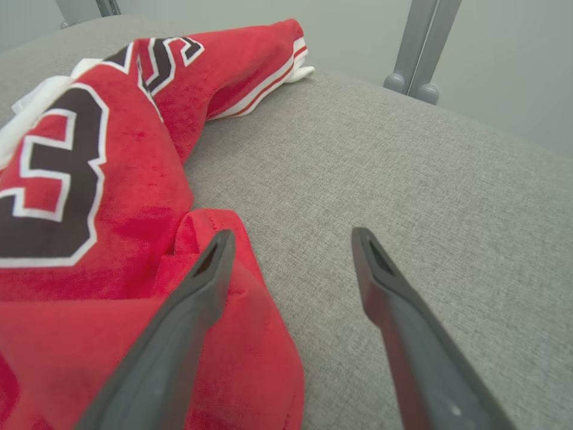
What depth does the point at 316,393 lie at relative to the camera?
126 mm

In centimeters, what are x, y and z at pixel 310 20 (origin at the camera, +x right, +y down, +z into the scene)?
(4.7, -39.4, 59.0)

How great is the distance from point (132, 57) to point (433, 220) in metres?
0.189

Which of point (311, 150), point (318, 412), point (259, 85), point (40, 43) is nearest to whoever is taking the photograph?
point (318, 412)

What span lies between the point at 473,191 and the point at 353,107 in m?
0.120

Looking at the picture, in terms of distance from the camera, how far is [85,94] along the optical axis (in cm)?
12.7

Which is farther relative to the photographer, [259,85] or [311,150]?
[259,85]

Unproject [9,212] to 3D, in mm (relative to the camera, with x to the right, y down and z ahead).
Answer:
(-97, -1, 99)

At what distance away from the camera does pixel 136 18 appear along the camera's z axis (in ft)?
1.326

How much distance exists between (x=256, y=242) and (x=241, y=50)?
141 mm

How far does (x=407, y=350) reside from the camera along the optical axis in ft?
0.219

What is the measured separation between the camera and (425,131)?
0.243m

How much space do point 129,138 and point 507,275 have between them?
20.7 centimetres

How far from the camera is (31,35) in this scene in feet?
2.249

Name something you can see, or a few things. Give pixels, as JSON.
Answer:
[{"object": "red cloth", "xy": [80, 239]}]

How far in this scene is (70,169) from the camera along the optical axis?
0.116 m

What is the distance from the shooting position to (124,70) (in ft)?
0.457

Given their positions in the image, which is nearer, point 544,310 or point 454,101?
point 544,310
